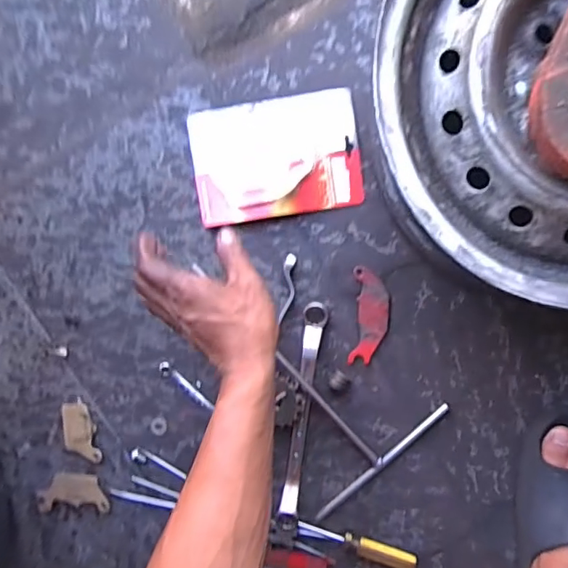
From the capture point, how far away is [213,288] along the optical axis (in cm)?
43.1

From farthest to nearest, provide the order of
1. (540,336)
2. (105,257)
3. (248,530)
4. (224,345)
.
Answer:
(105,257), (540,336), (224,345), (248,530)

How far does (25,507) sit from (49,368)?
0.167 m

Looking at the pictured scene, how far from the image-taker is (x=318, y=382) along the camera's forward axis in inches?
22.11

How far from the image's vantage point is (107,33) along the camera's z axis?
23.44 inches

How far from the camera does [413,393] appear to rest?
556 mm

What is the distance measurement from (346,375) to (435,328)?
11.2 cm

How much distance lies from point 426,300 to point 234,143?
26.0 cm

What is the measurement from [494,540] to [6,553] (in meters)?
0.548

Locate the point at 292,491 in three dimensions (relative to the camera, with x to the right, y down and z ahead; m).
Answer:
(0.010, 0.234, 0.568)

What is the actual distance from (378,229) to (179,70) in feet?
0.858

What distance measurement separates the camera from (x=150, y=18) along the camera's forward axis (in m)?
0.588

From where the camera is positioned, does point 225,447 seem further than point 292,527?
No

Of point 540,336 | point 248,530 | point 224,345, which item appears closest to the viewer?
point 248,530

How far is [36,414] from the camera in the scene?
0.612 meters

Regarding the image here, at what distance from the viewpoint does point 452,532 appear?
55.0 centimetres

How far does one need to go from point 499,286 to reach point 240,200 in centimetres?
28.3

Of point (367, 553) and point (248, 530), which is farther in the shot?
point (367, 553)

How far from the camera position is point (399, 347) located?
558mm

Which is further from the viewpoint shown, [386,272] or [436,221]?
[386,272]

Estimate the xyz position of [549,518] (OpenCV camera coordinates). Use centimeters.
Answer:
(28.1, 24.8, 49.5)

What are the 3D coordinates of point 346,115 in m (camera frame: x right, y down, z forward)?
(0.067, -0.172, 0.555)

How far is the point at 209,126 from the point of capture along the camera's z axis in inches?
22.70
